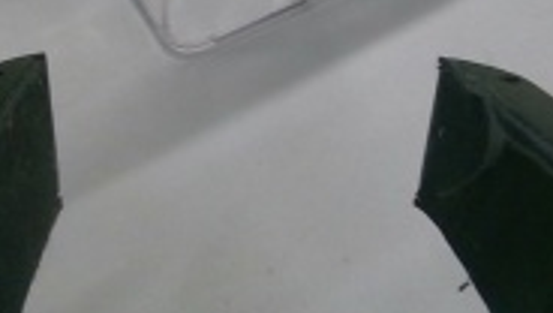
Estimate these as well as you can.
depth reading for the spot at [235, 76] (millimeters) = 175
depth reading for the spot at [214, 118] (millimeters) = 168
the spot at [82, 263] camera range (millimeters) = 145
lens-to-spot at [148, 248] distance (millimeters) = 150
the spot at [82, 263] to the spot at [235, 76] dist (millimeters) = 64
the spot at [305, 76] depth (from camera) (millimeters) = 178
